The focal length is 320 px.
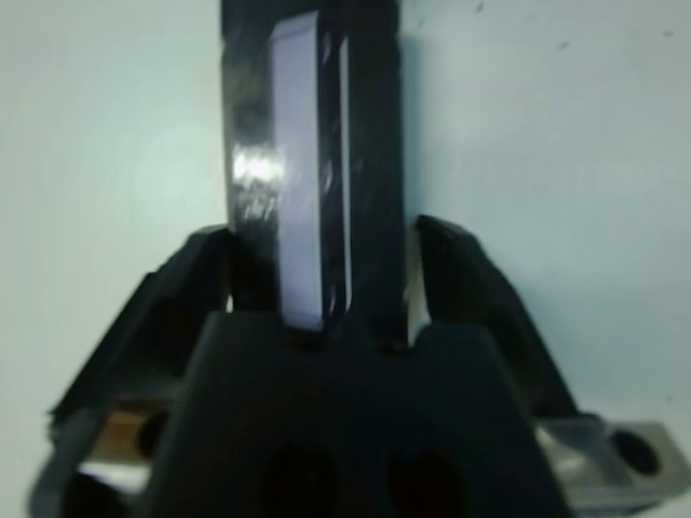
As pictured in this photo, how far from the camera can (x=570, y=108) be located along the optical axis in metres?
0.116

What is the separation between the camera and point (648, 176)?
0.378 feet

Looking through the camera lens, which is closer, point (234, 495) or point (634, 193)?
point (234, 495)

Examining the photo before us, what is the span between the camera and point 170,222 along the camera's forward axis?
0.430ft

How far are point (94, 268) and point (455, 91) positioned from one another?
16.1 cm

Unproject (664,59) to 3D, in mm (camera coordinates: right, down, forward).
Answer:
(126, -75, 111)

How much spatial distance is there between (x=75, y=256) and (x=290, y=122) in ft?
0.363

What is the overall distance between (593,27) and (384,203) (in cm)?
10.7

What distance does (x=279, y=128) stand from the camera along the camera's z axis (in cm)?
9.7

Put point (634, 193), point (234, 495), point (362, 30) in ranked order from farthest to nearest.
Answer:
1. point (634, 193)
2. point (362, 30)
3. point (234, 495)

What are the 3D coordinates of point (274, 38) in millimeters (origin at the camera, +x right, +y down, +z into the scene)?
(-15, -67, 95)

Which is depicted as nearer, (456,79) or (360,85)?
(360,85)

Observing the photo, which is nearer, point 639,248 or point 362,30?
point 362,30

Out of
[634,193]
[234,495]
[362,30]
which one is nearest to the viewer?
[234,495]

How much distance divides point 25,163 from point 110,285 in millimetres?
64

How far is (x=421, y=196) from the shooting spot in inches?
4.84

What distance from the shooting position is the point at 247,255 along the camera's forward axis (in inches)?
4.05

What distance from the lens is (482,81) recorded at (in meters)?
0.118

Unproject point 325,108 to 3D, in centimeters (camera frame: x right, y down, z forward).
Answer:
(0.0, -4.5, 9.4)

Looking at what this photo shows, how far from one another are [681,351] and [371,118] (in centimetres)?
14.9

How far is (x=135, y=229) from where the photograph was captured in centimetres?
13.2

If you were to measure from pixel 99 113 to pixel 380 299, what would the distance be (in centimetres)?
13.5

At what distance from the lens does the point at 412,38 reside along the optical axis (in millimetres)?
119
